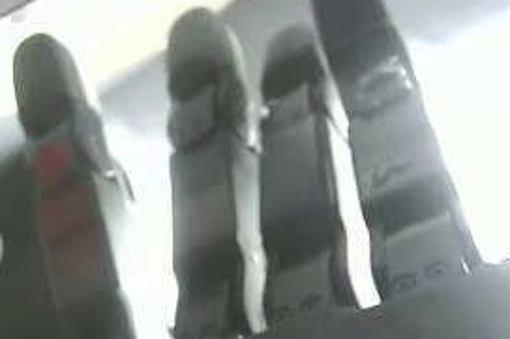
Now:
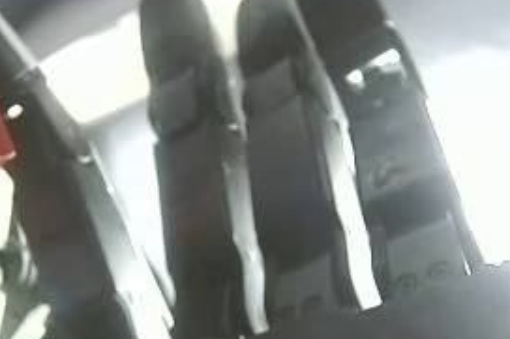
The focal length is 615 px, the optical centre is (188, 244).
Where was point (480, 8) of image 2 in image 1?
[410, 1]
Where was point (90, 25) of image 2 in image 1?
[9, 1]
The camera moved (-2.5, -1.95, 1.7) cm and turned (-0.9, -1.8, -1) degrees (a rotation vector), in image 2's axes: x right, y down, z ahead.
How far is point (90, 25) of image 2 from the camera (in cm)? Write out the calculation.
Same point in image 1: (9, 1)
Lens distortion: small
With the camera's turn undone = (9, 1) rotated by (0.9, 1.8, 1) degrees = (33, -11)
Shift in x = 33 - 90 = -57 px
Pixels from centre = 33 - 188 = -155 px
Depth = (focal length · move right - pixels from centre · move ahead) / shift = (615 · (-2.5) - (-155) · 1.7) / (-57) = (-1537.5 - (-263.5)) / (-57) = -1274 / (-57) = 22.4 cm
